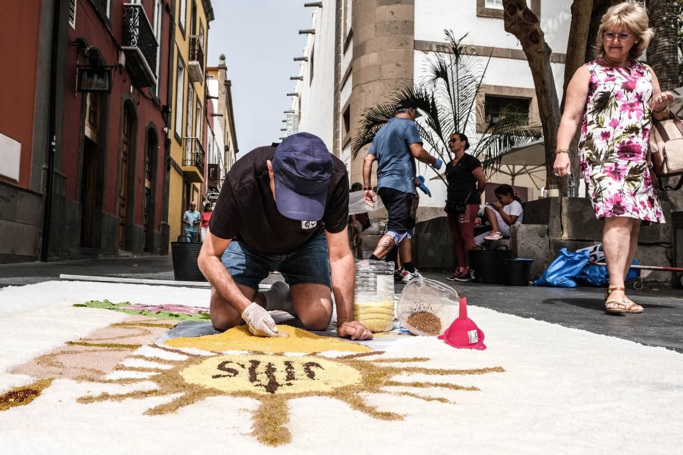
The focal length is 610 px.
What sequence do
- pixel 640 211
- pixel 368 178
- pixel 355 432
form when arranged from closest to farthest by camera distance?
pixel 355 432, pixel 640 211, pixel 368 178

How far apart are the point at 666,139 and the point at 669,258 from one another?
4.00 metres

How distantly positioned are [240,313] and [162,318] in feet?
2.29

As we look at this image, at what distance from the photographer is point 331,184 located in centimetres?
247

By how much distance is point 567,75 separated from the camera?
7.40 m

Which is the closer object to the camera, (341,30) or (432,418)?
(432,418)

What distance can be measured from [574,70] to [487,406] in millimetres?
6682

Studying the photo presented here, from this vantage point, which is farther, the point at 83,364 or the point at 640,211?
the point at 640,211

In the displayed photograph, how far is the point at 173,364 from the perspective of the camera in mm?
1858

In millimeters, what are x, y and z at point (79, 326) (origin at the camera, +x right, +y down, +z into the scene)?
(-1101, 418, 2541)

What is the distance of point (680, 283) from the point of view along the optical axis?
693cm

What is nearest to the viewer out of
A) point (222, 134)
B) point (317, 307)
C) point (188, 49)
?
point (317, 307)

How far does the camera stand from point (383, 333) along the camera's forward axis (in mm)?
2815

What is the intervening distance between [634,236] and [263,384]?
3.00 metres

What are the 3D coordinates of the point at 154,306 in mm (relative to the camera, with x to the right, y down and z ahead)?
(-1108, 467, 3592)

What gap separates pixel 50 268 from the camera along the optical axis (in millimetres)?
6656

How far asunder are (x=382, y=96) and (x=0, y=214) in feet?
24.3

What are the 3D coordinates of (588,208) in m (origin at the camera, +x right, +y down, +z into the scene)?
(2.86, -0.22, 7.12)

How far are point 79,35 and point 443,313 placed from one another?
8.48m

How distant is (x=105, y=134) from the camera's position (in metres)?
10.9

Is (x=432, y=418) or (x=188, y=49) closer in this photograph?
(x=432, y=418)

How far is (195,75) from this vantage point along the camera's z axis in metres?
22.3

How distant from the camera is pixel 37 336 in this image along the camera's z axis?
2248 mm
